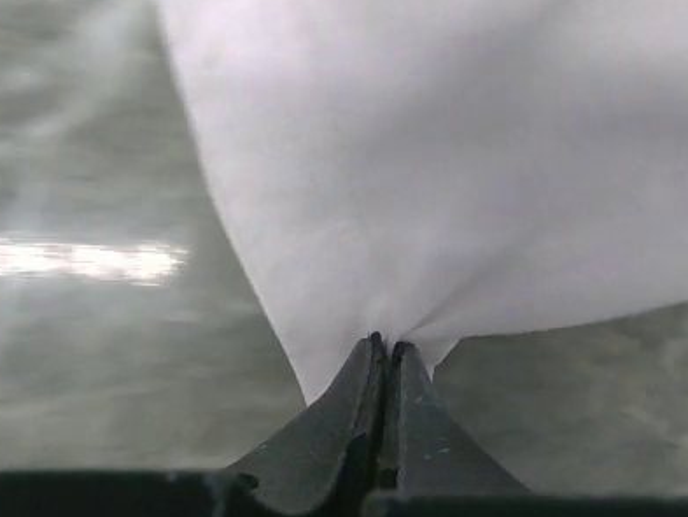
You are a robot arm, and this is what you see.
point (259, 28) depth (from camera) (cm) = 14.5
point (188, 123) camera range (cm) = 14.7
point (407, 284) observed depth (cm) = 16.1
depth of point (669, 279) (cm) = 16.2
viewer distance to point (391, 276) (cm) = 16.1
point (121, 170) camera range (cm) = 14.9
d(point (407, 284), point (669, 279)) (cm) = 6.6
